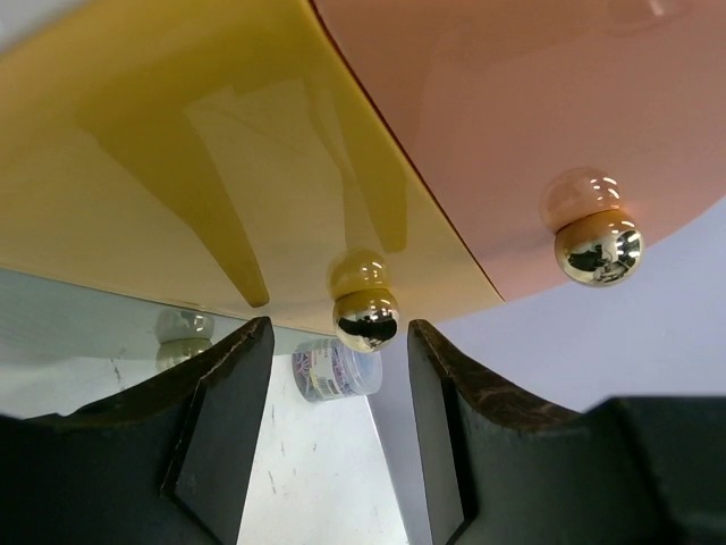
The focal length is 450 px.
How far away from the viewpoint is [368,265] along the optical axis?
0.129 meters

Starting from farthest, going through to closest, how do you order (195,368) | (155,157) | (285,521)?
(285,521)
(195,368)
(155,157)

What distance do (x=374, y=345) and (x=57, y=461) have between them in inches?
4.21

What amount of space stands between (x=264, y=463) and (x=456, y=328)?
285 millimetres

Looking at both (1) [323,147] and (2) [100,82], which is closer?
(2) [100,82]

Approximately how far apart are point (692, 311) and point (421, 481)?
34.3 centimetres

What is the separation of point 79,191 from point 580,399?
514 millimetres

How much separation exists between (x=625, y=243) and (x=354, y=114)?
0.295 ft

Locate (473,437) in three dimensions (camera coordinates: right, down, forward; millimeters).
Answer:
(17, 22, 62)

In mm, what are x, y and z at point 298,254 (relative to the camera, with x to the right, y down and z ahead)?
(-14, -6, 115)

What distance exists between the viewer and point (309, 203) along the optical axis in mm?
93

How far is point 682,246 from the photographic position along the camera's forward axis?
1.421ft

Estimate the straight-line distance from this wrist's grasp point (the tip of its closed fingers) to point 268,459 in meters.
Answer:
0.187

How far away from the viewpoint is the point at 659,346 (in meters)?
0.447

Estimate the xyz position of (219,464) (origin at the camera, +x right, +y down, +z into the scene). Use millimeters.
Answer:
(-28, 40, 93)

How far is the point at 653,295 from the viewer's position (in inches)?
17.50

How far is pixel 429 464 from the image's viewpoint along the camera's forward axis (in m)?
0.100

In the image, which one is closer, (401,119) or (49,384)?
(401,119)

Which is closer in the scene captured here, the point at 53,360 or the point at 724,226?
the point at 53,360

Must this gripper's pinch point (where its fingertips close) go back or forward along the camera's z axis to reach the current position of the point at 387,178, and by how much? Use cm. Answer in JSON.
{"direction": "back", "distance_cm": 5.9}

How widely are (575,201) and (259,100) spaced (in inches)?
3.44

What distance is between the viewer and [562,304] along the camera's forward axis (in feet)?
1.546

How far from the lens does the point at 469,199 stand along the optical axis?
0.344 feet

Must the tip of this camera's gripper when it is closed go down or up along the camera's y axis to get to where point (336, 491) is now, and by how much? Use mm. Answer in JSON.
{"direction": "down", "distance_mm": 159}

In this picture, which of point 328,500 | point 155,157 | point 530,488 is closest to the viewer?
point 530,488

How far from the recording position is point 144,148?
68mm

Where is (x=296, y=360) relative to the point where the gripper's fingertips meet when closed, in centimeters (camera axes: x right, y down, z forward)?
(-4.1, 5.1, 21.1)
